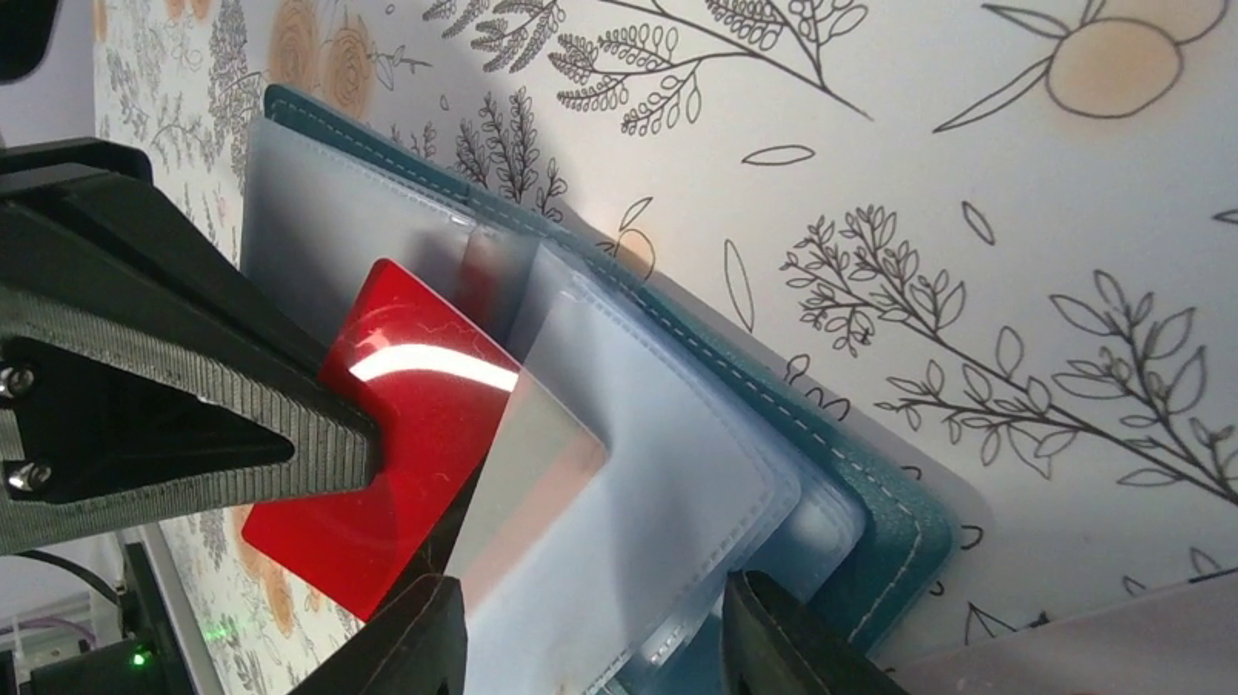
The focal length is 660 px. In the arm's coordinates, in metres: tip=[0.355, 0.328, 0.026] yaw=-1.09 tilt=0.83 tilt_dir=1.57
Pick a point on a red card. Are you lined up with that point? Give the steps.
Red card: pixel (420, 368)
Spot straight below the gripper: (639, 593)
Error right in the image ≈ -0.045 m
Error up in the image ≈ 0.033 m
Image right, in the arm's axes = (cos(yaw), sin(yaw)) = (cos(-1.09), sin(-1.09)) = (0.462, -0.887)
Image up, in the arm's axes = (-sin(yaw), cos(yaw)) = (0.887, 0.462)
Move = error right × image right + error up × image up = -0.045 × (0.462, -0.887) + 0.033 × (0.887, 0.462) = (0.008, 0.055) m
Goal = tip + move = (0.355, 0.328) + (0.008, 0.055) = (0.363, 0.383) m
Distance to move = √(0.008² + 0.055²) = 0.056 m
Lined up (within 0.02 m)? 0.056 ≥ 0.02, so no
